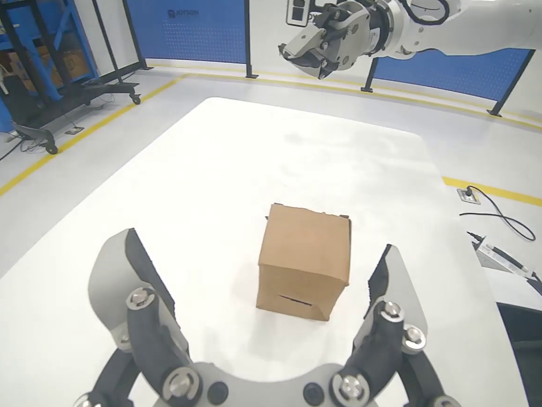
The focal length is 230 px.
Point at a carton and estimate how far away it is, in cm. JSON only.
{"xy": [304, 263], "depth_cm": 18.5}
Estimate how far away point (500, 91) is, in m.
2.133
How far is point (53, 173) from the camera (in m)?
1.373
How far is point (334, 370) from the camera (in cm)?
6.0
